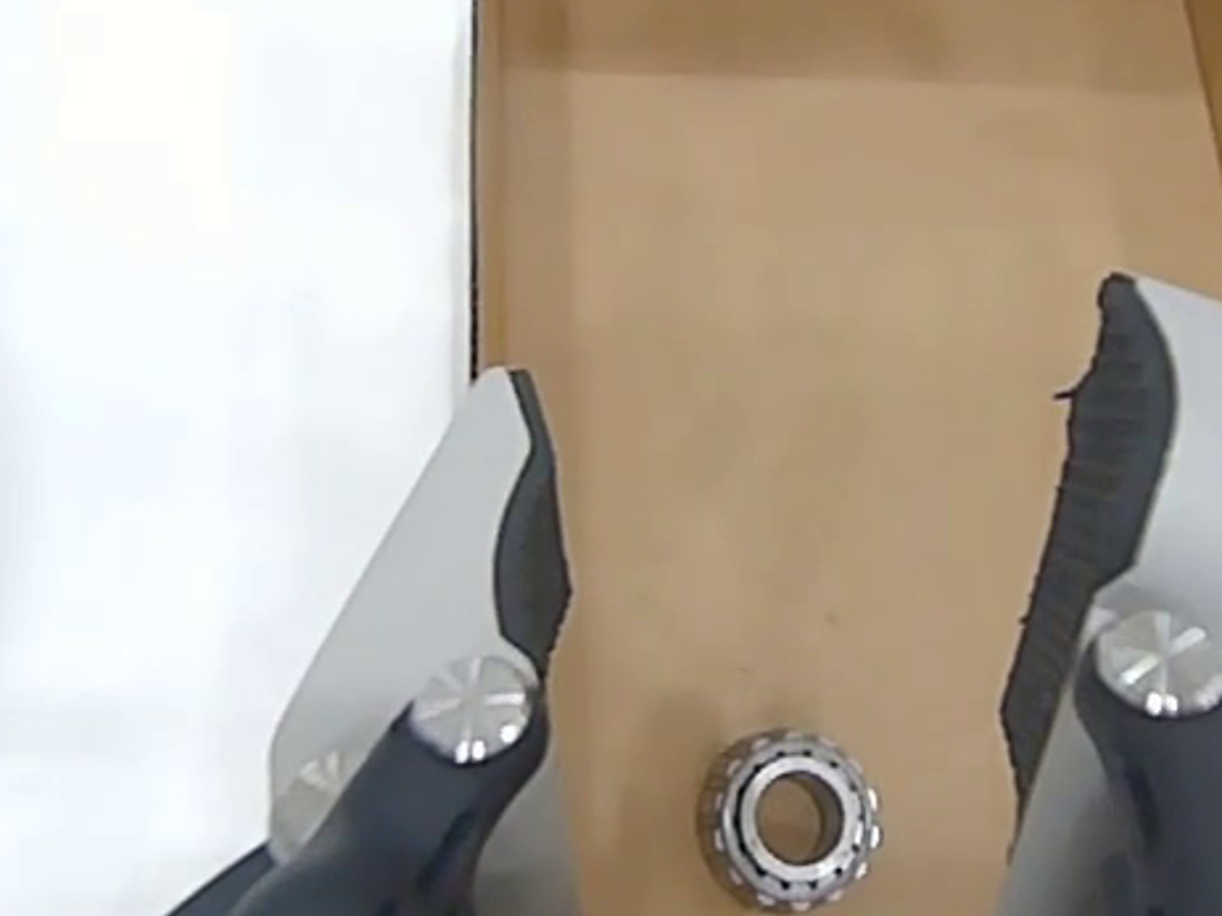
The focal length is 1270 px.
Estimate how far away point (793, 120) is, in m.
0.33
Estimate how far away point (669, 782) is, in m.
0.28
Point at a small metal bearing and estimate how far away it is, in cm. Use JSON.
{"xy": [790, 817], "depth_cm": 27.4}
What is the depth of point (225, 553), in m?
0.28
